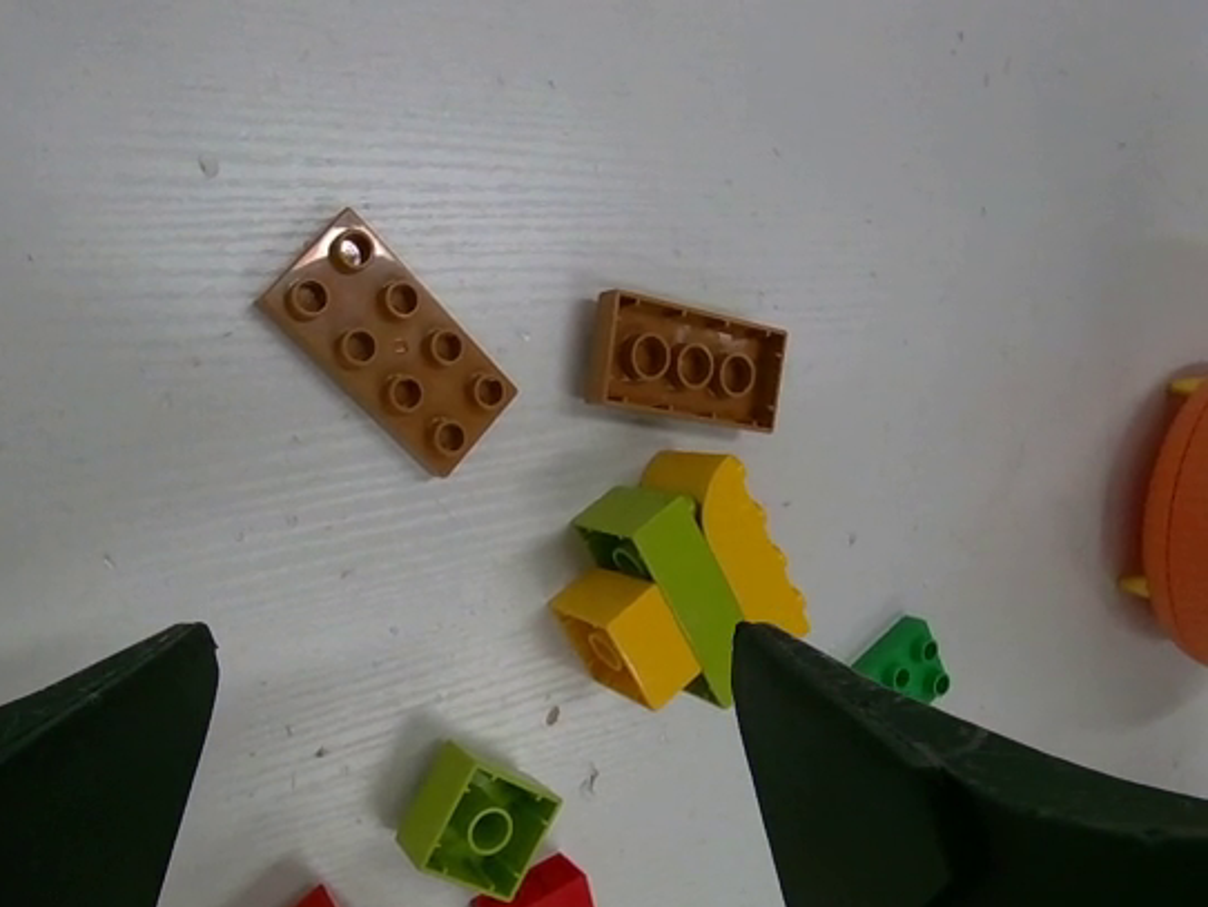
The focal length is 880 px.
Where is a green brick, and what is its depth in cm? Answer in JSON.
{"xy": [903, 660], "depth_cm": 31.6}
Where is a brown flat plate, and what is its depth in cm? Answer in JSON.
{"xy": [388, 342], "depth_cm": 21.5}
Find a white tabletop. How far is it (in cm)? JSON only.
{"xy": [50, 268], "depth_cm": 18.9}
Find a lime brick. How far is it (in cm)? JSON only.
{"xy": [480, 818], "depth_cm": 23.0}
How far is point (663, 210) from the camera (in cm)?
25.5
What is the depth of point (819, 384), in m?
0.29
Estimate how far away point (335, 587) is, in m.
0.23
